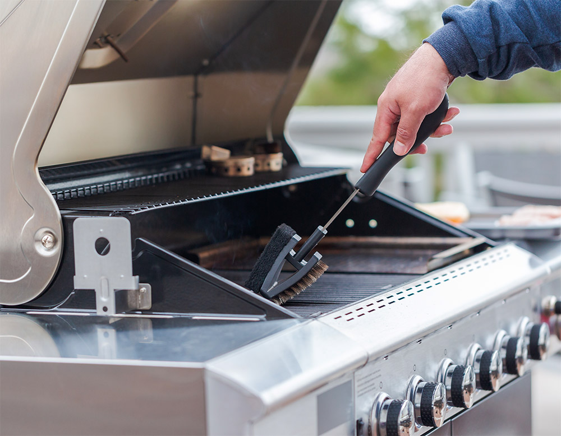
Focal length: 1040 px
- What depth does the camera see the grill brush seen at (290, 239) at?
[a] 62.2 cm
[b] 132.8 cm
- [b]
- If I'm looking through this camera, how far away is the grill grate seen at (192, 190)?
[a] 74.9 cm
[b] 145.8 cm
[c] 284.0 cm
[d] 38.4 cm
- [b]
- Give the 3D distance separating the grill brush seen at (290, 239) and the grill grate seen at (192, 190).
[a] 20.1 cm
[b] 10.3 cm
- [a]
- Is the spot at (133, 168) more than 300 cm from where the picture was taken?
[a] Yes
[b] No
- [b]
